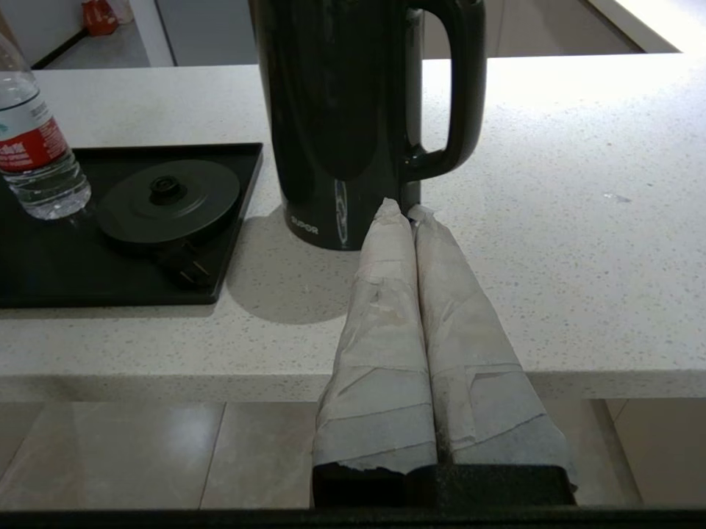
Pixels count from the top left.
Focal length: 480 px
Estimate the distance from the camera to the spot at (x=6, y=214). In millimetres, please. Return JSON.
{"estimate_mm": 508}
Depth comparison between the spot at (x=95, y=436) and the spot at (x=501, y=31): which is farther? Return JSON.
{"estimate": "spot at (x=501, y=31)"}
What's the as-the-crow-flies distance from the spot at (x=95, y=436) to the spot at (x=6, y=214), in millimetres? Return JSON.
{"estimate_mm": 974}
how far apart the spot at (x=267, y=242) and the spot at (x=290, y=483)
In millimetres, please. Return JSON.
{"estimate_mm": 907}
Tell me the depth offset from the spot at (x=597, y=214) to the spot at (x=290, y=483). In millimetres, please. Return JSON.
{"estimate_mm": 712}
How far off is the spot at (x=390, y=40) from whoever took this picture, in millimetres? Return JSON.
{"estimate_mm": 316}
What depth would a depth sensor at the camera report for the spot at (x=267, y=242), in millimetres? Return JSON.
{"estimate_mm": 451}
